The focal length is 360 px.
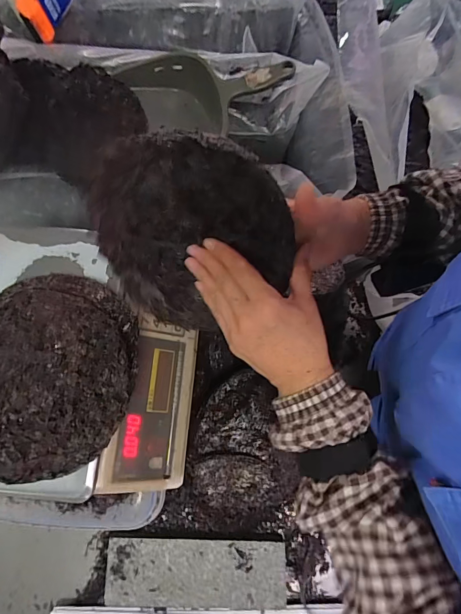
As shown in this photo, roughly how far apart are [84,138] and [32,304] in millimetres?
343

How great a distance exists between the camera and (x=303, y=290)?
0.33 meters

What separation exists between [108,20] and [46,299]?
26.15 inches

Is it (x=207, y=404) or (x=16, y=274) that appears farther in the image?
(x=207, y=404)

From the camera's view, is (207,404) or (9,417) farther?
(207,404)

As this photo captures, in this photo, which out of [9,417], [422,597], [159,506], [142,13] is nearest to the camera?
[422,597]

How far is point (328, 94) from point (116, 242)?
1.778 ft

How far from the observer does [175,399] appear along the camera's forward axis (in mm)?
509

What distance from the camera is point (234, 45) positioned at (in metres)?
0.74

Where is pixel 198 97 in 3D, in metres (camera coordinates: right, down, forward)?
(-0.057, -0.369, 0.641)

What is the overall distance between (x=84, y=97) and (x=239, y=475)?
25.38 inches

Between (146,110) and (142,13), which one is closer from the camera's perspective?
(146,110)

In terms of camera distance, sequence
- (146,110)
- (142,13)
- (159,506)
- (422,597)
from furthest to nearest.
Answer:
(142,13), (146,110), (159,506), (422,597)

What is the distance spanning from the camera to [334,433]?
0.938ft

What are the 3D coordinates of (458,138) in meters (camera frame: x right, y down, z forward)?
(0.832, -0.617, 1.330)

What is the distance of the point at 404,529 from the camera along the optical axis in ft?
0.85

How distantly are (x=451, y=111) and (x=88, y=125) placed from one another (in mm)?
1307

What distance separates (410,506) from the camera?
284 mm

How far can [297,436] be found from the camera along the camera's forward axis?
296 millimetres

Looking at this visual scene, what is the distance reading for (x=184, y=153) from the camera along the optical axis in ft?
0.94

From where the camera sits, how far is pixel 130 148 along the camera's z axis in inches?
11.70

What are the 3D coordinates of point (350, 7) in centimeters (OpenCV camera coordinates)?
(23.7, -59.3, 72.1)

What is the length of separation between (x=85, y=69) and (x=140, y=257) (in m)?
0.44
